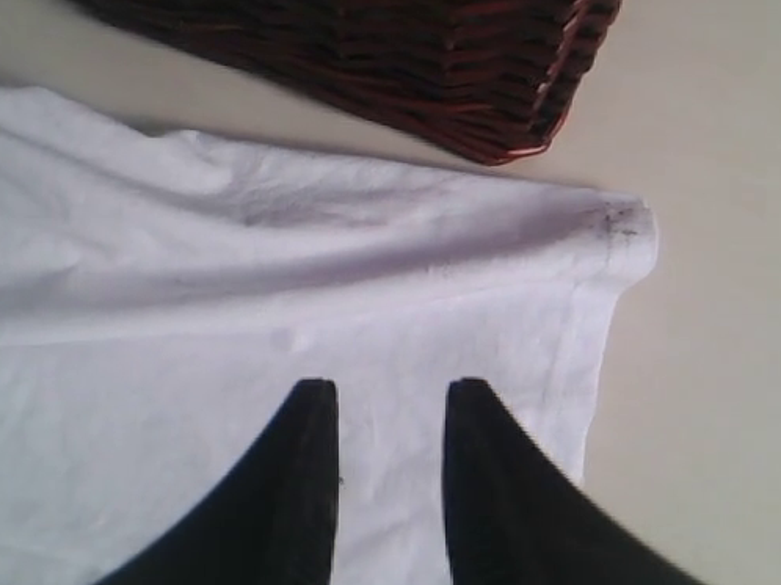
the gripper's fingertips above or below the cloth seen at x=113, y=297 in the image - Below.
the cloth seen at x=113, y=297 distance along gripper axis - 20.3 centimetres.
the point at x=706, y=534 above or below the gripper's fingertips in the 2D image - Below.
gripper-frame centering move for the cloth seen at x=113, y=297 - 11.6 centimetres left / 7.5 centimetres down.
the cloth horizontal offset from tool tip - 11.6 centimetres left.
